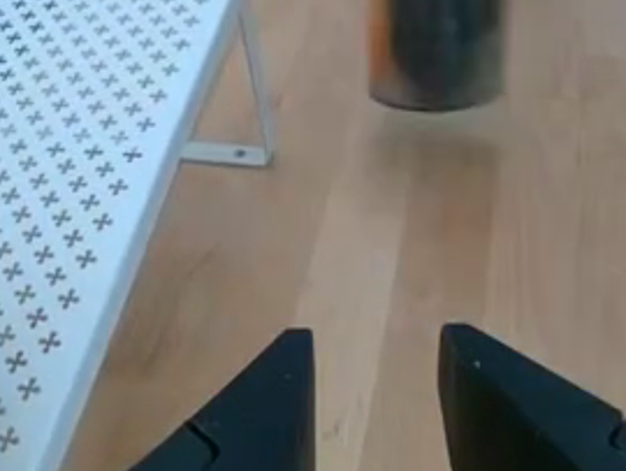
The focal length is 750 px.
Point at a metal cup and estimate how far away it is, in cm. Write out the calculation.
Pixel: (437, 38)
Endpoints: (369, 15), (499, 11)
Apparent size = √((499 − 369)² + (15 − 11)²) = 130 px
Actual size ≈ 6.8 cm
Distance = focal length × actual size / apparent size = 750 × 6.8 / 130 = 39.2 cm
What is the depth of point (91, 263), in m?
0.251
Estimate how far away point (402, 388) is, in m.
0.362
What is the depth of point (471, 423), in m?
0.090
